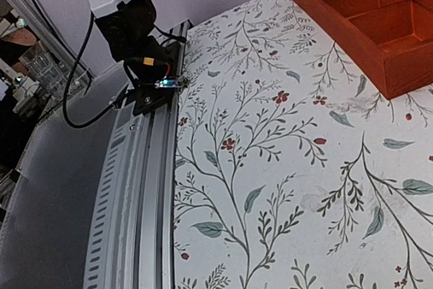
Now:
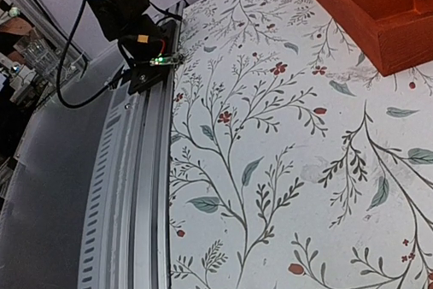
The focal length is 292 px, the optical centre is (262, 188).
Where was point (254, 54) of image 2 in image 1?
[257, 81]
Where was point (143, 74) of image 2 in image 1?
[147, 96]
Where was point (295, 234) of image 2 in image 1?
[294, 260]
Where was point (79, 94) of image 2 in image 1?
[84, 111]
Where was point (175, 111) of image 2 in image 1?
[179, 135]
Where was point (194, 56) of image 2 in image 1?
[198, 80]
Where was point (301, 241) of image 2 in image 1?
[300, 267]
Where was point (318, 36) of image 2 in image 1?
[320, 65]
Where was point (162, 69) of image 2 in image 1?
[167, 92]
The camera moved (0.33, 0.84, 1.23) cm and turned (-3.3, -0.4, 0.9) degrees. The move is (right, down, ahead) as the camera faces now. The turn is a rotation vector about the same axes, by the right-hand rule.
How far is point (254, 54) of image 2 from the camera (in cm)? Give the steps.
Match in image 1: (257, 81)
Lens distortion: too large to triangulate
Estimated depth ≈ 31.8 cm
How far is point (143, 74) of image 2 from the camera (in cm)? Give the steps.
Match in image 1: (147, 96)
Lens distortion: too large to triangulate
Estimated depth ≈ 38.7 cm
